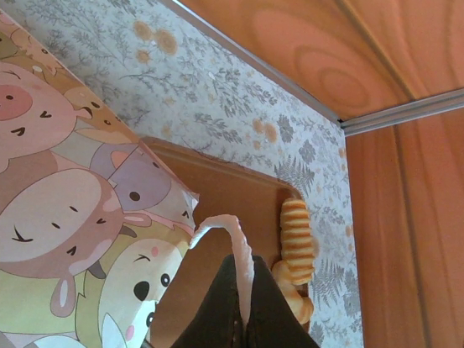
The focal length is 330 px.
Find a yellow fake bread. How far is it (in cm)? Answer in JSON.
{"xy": [296, 237], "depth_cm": 56.0}
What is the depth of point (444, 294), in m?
0.711
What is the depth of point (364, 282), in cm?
81.9
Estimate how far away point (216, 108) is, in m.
0.530
